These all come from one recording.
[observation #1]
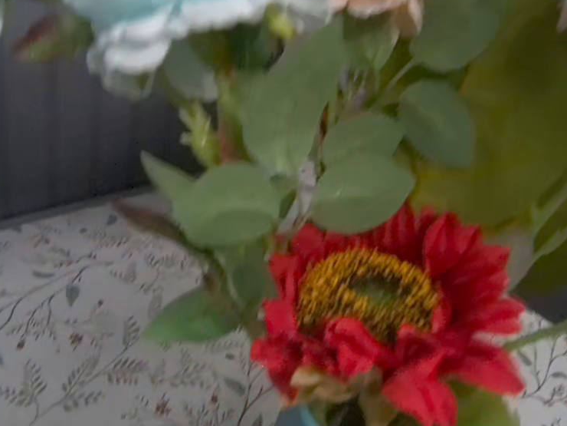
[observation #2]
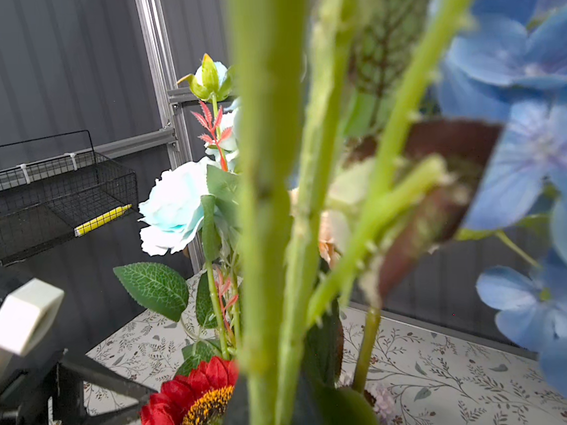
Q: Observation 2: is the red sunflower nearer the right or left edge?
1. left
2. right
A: 1. left
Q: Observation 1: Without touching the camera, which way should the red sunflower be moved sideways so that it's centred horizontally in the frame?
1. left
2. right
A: 1. left
